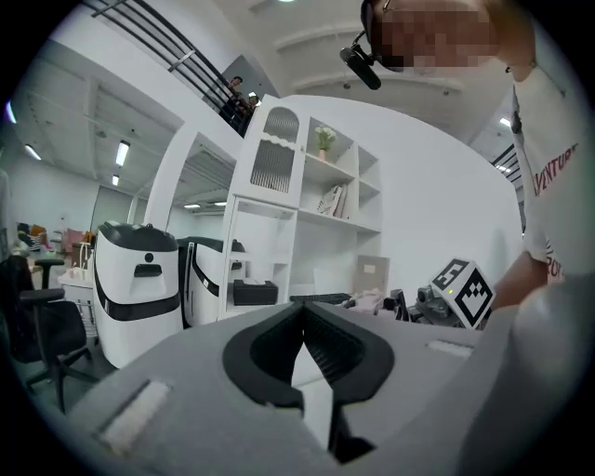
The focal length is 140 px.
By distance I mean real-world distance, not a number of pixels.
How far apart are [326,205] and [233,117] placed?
257.3 cm

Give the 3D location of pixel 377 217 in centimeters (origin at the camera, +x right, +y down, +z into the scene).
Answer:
(61.4, -14.1, 100.3)

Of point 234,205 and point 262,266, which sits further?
point 262,266

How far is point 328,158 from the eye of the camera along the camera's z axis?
1071 mm

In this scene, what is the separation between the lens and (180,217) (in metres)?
5.064

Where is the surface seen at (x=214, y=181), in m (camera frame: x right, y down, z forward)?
(-2.218, -1.408, 3.233)

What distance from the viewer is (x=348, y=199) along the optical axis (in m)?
0.892

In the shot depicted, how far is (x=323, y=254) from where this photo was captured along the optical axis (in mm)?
1198

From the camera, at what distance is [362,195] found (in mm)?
1075

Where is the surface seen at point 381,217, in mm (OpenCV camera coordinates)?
(632, -139, 977)

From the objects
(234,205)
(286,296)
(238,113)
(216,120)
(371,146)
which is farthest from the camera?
(238,113)

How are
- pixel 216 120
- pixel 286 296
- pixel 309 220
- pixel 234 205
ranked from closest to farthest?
pixel 234 205, pixel 286 296, pixel 309 220, pixel 216 120

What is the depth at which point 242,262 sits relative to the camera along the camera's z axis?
53.40 inches

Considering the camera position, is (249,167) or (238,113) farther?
(238,113)

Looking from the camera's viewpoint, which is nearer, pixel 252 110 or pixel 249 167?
pixel 249 167

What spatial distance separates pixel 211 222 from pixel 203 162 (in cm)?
378.3

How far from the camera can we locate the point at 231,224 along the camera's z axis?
53.3 cm

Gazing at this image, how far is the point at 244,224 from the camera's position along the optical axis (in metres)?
1.630

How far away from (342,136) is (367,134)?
610 mm

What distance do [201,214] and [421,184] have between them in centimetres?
693.5

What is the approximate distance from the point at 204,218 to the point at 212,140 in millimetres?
4973

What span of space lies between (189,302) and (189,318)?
163mm

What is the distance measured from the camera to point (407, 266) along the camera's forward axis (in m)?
0.772
